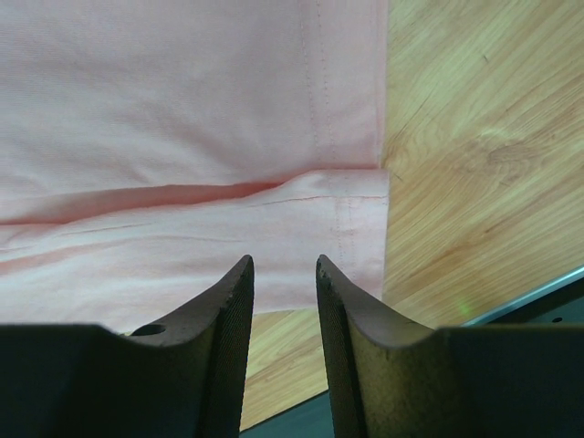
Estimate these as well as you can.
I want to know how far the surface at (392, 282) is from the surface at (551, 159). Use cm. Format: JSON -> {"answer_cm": 10.6}
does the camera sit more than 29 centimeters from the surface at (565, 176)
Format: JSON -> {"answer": false}
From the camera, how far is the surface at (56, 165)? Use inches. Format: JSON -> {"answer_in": 6.1}
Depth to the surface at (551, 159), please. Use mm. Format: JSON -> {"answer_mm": 166}
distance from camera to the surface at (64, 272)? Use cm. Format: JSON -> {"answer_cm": 20.1}
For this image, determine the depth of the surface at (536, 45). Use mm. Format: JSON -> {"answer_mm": 133}
